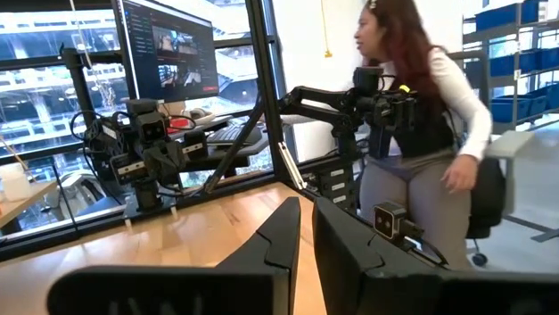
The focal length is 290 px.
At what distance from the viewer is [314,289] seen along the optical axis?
0.378 metres

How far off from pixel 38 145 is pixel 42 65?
0.749 metres

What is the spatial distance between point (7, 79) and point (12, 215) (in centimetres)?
311.5

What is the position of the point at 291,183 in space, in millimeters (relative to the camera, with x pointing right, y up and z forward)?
(35, -72, 805)

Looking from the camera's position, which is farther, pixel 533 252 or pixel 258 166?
pixel 533 252

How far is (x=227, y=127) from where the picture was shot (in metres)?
1.456

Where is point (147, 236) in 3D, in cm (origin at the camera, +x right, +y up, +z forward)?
(-28.4, -17.1, 61.7)

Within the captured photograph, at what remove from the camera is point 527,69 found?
123.23 inches

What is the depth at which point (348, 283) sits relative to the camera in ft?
0.204

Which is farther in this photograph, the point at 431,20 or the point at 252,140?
the point at 431,20

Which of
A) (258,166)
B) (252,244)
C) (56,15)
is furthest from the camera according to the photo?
(56,15)

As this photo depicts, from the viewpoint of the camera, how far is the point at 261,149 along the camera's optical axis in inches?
39.90

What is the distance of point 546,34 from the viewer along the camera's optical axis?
3127mm

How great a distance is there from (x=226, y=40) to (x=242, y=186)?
2.401 metres

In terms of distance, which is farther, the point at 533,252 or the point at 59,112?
the point at 59,112

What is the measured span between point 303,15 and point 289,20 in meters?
0.168

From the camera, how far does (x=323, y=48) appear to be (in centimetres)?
301.8

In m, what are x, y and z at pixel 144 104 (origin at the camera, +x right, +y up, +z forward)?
(-0.281, 0.110, 0.602)

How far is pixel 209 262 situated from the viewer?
1.575 feet

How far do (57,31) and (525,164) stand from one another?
14.887 ft

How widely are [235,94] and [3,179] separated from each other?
2.576 m

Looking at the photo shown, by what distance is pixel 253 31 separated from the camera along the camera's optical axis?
724 mm

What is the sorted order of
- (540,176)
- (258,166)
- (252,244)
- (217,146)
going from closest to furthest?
1. (252,244)
2. (258,166)
3. (217,146)
4. (540,176)
